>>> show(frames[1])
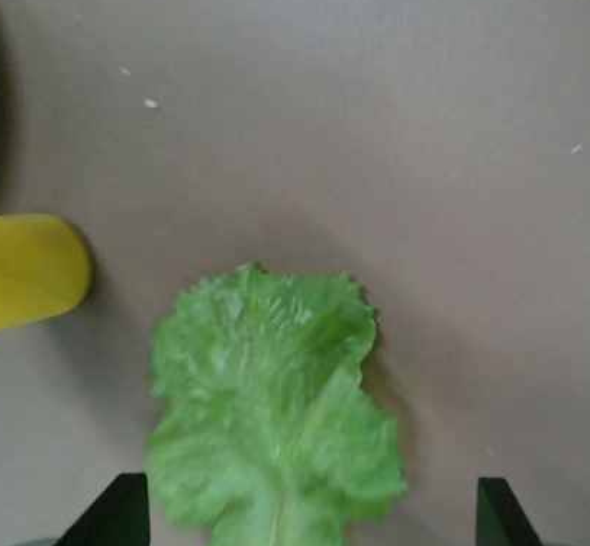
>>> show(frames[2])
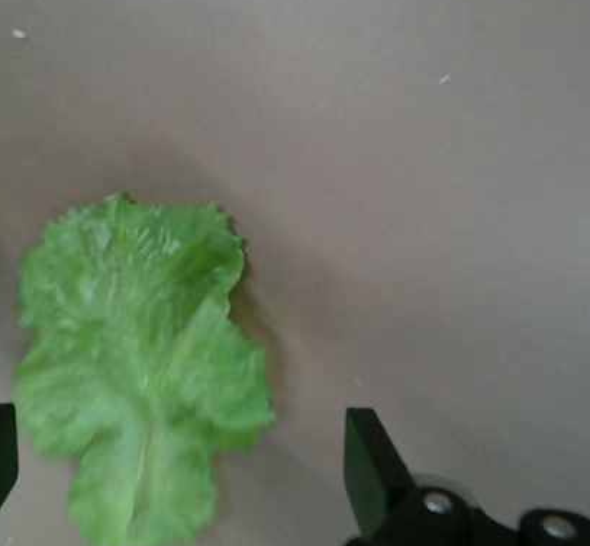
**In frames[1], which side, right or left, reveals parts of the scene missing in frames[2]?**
Left

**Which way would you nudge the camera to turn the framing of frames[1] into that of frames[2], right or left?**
Right

